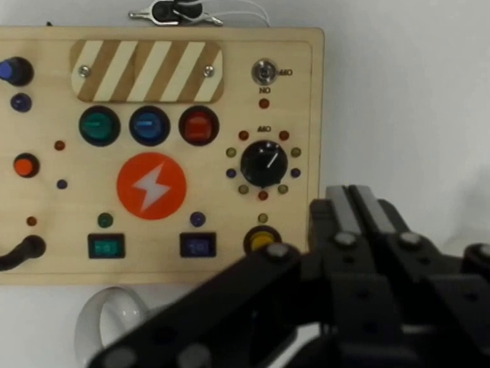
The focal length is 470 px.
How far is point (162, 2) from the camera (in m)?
0.278
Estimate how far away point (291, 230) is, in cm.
27.8
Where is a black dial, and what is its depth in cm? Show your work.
Position in the image: (264, 162)
Edges: (240, 164), (287, 164)
Span in pixels = 287 - 240 = 47 px
True span ≈ 2.6 cm
Distance from the camera = focal length × true span / span in pixels = 470 × 2.6 / 47 = 26.0 cm
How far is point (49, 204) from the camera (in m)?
0.276
